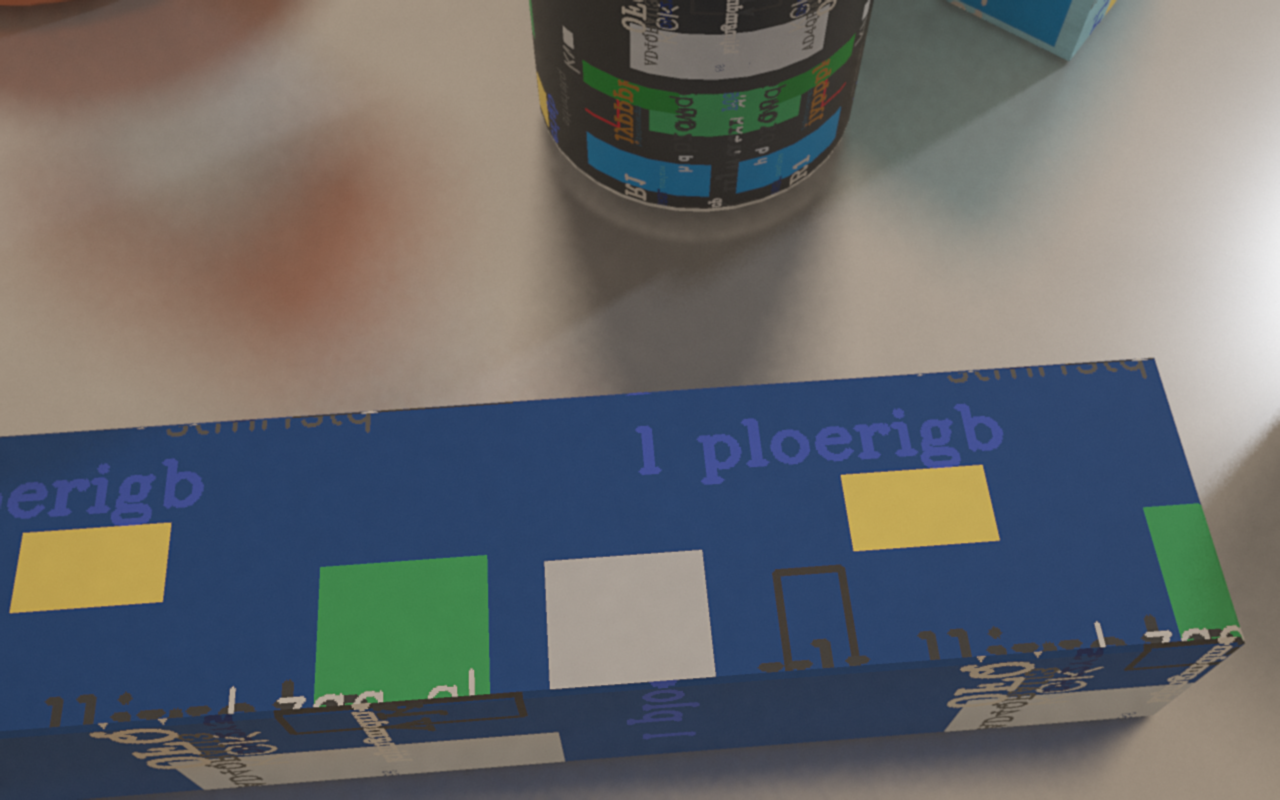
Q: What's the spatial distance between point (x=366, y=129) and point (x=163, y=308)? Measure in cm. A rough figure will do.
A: 6
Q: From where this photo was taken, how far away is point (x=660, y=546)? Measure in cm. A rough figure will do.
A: 18
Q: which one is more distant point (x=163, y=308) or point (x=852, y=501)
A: point (x=163, y=308)
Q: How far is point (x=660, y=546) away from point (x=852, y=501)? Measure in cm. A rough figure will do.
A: 3
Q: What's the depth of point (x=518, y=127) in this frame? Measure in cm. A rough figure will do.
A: 27
